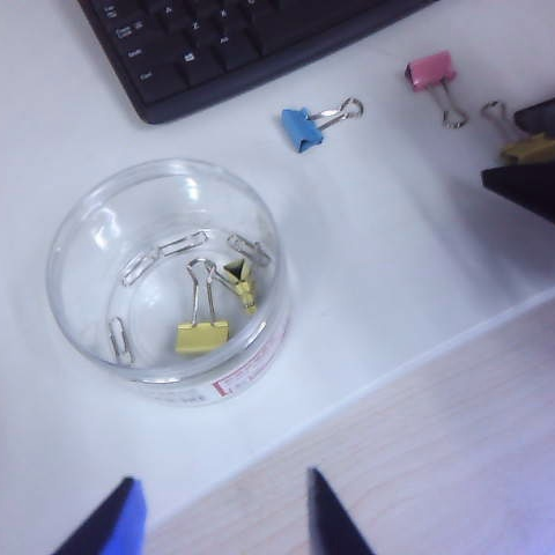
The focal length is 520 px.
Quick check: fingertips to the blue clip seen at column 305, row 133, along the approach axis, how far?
24.4 centimeters.
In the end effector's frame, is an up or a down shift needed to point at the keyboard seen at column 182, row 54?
Up.
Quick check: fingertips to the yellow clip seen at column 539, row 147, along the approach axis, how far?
22.6 centimeters.
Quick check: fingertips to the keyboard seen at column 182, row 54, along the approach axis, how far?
27.7 centimeters.
